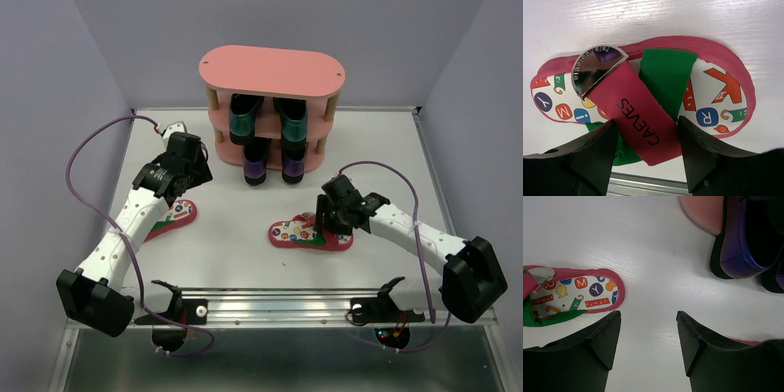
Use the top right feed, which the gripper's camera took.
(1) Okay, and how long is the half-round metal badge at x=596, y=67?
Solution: roughly 4.6 centimetres
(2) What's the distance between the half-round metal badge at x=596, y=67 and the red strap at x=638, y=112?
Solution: roughly 4.8 centimetres
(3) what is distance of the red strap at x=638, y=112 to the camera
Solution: roughly 12.6 centimetres
